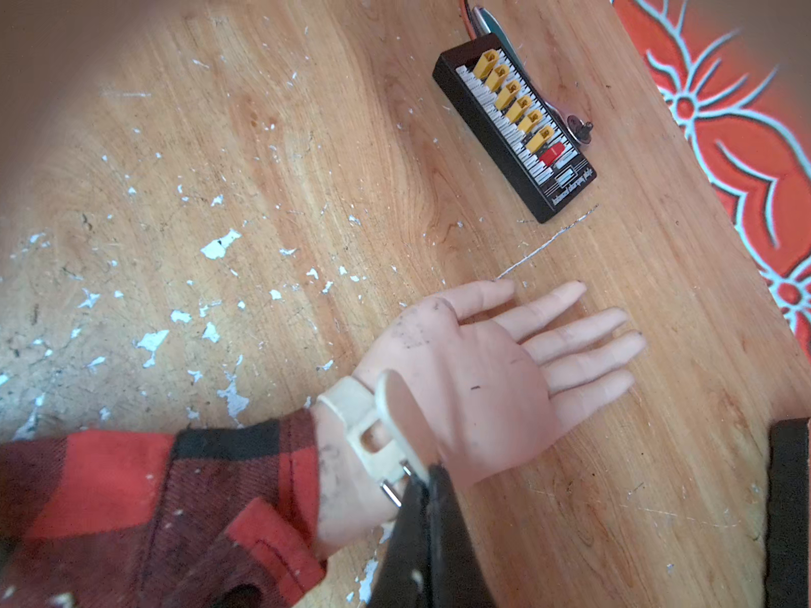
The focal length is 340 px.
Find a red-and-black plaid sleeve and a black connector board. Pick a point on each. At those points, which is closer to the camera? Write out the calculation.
Red-and-black plaid sleeve: at (143, 520), depth ~ 9.5 cm
Black connector board: at (491, 93), depth ~ 26.9 cm
Compare the depths: 9.5 < 26.9
Closer: red-and-black plaid sleeve
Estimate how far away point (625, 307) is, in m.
0.285
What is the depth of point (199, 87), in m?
0.203
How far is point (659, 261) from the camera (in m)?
0.318
